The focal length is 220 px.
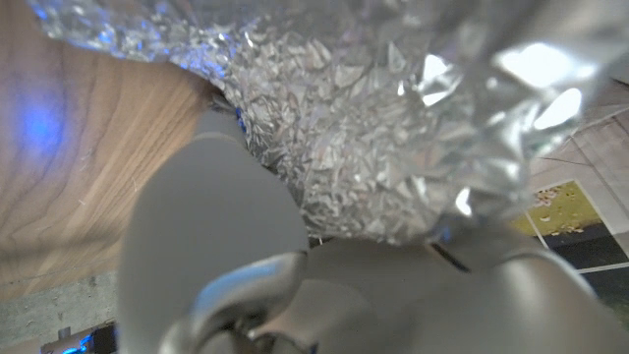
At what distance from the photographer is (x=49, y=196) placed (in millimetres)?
139
